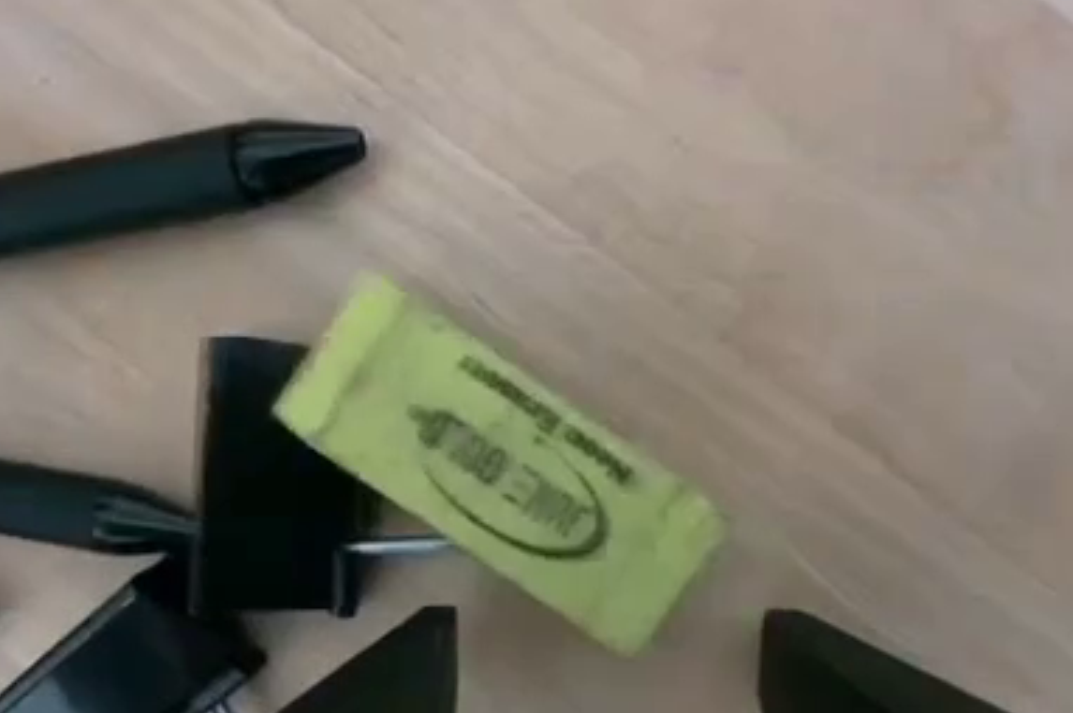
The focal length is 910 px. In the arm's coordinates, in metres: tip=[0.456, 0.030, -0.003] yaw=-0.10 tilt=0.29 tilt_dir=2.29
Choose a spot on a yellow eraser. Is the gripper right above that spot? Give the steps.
Yellow eraser: at (495, 503)
Where the gripper would land: (610, 640)
Gap right in the picture: about -0.012 m
Gap up in the picture: about 0.018 m
Picture right, in the arm's axes = (cos(yaw), sin(yaw)) = (cos(-0.10), sin(-0.10)) = (0.995, -0.100)
Picture up, in the arm's axes = (-sin(yaw), cos(yaw)) = (0.100, 0.995)
Move = gap right * picture right + gap up * picture up = -0.012 * (0.995, -0.100) + 0.018 * (0.100, 0.995) = (-0.010, 0.019) m
Target = tip + move = (0.456, 0.030) + (-0.010, 0.019) = (0.446, 0.049) m
Distance to move = sqrt((-0.010)^2 + 0.019^2) = 0.021 m
Lined up (within 0.02 m)? 0.021 >= 0.02, so no
